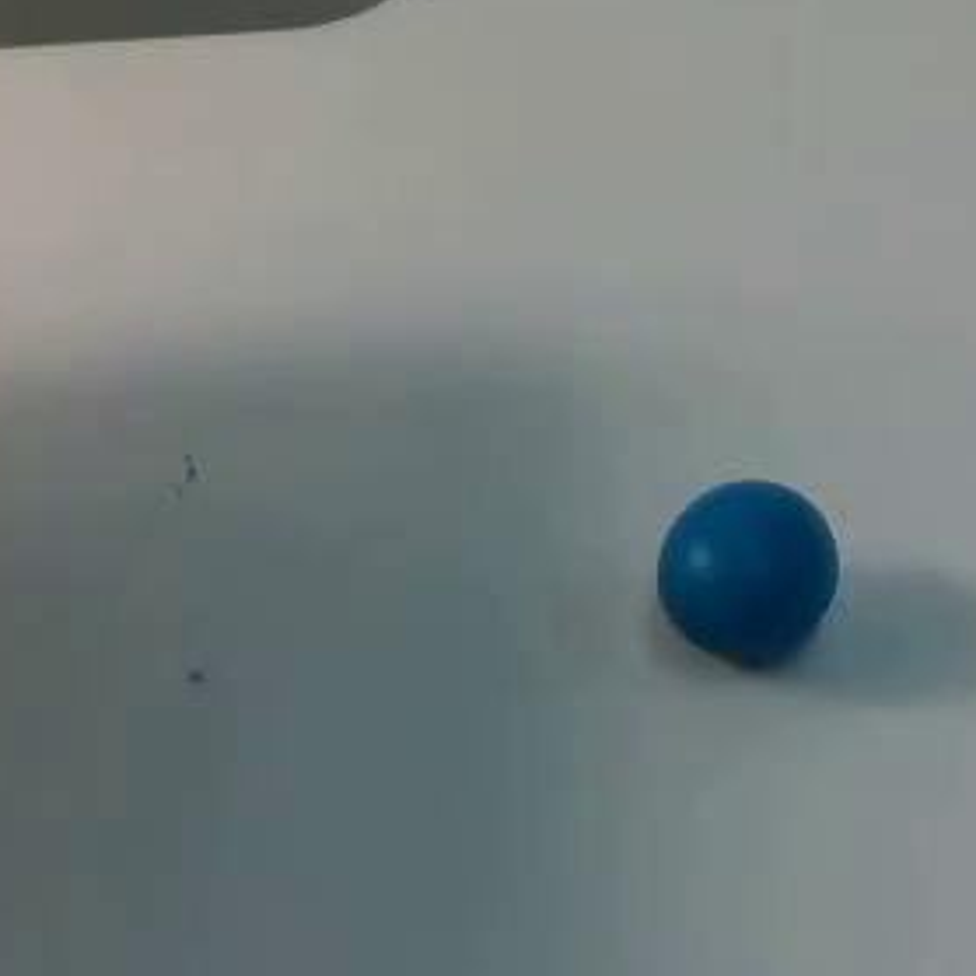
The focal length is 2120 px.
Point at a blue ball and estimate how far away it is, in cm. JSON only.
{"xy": [750, 568], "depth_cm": 48.7}
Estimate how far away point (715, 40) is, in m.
0.684
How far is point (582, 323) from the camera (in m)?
0.599
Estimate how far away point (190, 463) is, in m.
0.576
